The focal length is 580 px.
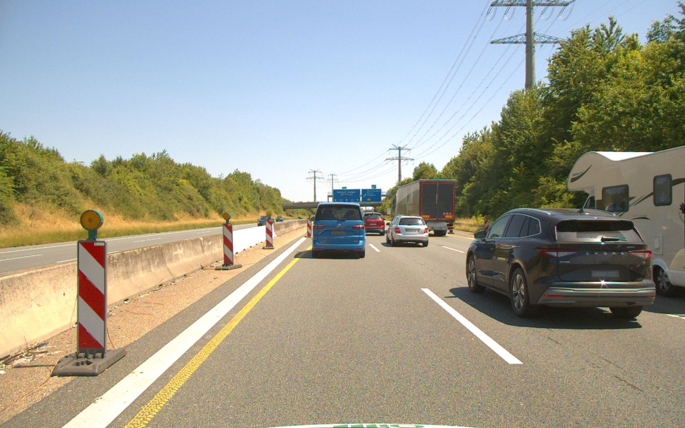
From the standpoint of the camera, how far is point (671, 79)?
27105 millimetres

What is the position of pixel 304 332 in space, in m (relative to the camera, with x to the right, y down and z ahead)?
(-0.56, 1.48, 7.37)

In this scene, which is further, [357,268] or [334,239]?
[334,239]

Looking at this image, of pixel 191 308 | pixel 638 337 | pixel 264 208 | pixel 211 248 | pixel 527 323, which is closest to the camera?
pixel 638 337

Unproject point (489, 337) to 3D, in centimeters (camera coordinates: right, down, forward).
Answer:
(178, 152, 725)

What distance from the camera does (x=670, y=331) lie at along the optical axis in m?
7.74

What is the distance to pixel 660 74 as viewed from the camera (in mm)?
29730

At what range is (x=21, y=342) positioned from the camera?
6364mm

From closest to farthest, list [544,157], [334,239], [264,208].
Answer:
[334,239] → [264,208] → [544,157]

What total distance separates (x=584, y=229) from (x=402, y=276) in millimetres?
6798

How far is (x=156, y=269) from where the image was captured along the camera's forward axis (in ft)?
39.9

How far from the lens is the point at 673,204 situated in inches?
432

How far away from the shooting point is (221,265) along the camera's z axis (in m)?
16.9

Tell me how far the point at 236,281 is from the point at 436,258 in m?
9.00

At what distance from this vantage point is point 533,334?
7.44 meters

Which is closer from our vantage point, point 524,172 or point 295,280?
point 295,280

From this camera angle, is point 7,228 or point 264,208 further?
point 7,228

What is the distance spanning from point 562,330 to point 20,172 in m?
53.4

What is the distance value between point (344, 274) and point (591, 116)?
25.5 meters

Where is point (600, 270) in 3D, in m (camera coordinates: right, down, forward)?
(3.40, 0.77, 7.75)

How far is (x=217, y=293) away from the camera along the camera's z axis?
10.9 meters

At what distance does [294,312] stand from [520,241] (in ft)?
12.1

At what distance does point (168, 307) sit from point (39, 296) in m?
2.40
